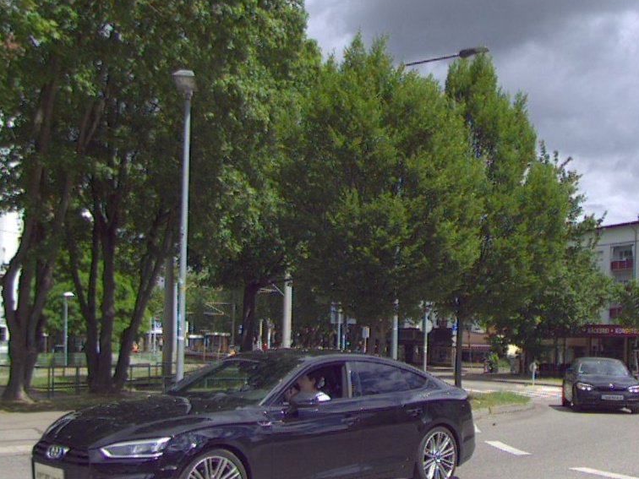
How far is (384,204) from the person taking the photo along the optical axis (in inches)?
609

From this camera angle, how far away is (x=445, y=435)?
28.1ft

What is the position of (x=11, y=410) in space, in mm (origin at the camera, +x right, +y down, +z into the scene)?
(-4999, 2670, 13466)

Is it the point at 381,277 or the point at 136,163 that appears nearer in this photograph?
the point at 381,277

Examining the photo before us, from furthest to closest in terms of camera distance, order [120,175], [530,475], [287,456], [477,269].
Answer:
[477,269], [120,175], [530,475], [287,456]

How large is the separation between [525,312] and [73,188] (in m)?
39.9

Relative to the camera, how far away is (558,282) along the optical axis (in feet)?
170

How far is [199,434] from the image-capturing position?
6488 mm

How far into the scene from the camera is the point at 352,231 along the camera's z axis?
1575 centimetres

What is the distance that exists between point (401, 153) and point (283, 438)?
9.47 metres

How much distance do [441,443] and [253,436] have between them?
2.72m

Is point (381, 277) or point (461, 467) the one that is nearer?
point (461, 467)

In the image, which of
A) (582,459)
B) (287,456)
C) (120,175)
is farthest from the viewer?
(120,175)

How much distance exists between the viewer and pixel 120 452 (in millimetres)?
6629

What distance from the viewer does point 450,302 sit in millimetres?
22517

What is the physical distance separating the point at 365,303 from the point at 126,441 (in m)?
10.3

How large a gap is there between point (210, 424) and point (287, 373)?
2436mm

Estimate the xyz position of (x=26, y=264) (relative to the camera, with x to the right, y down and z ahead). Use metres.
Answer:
(-5.68, 0.49, 16.39)

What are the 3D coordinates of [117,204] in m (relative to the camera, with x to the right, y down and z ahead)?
(-5.56, -0.89, 23.46)

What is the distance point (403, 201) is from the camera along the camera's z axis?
1621cm

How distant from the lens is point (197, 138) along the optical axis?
17.8 m

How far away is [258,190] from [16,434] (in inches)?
408
